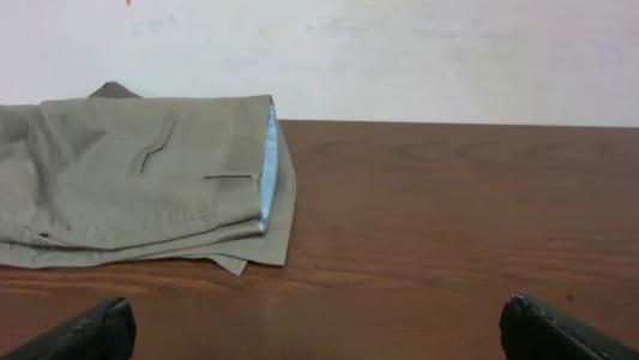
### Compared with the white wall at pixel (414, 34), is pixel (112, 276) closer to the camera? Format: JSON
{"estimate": true}

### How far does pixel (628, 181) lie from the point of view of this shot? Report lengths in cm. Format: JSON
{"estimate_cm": 51.0}

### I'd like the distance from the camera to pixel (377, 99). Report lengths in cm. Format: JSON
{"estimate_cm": 59.3}

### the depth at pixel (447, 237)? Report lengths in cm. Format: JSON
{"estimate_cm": 38.9}

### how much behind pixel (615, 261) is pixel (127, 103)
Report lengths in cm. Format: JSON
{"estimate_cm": 5.9}

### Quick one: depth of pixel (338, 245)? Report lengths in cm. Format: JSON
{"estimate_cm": 37.0}

